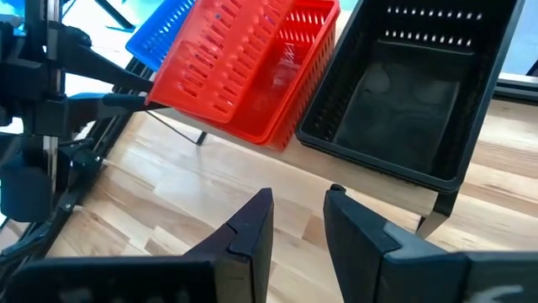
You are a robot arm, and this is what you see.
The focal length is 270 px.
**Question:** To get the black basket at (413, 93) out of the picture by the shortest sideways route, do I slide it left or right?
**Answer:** Right

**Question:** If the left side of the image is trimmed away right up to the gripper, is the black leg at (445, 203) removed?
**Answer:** No

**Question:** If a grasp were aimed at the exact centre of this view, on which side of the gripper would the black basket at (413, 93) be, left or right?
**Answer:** Right

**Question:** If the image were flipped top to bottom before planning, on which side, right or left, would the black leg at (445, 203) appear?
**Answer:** Right

